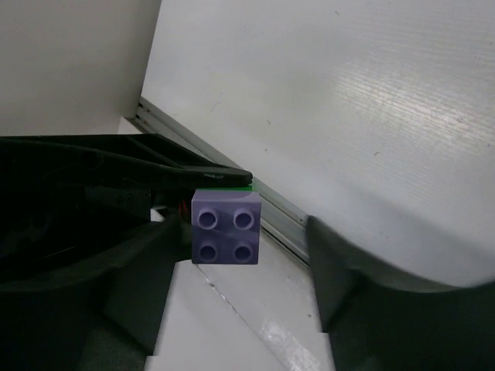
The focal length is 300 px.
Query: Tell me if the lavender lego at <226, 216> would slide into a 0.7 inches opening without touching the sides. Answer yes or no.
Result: no
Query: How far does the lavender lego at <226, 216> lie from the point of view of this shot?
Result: approx. 14.2 centimeters
